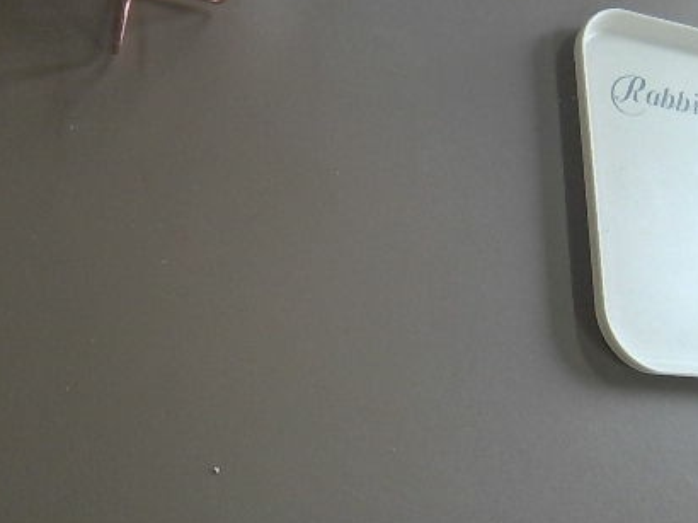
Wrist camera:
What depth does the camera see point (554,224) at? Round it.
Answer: 0.44 m
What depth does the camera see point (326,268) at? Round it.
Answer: 0.39 m
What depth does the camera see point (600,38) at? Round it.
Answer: 0.49 m
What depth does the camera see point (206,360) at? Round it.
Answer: 0.35 m
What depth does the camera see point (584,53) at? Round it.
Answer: 0.47 m
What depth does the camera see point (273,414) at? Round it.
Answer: 0.36 m
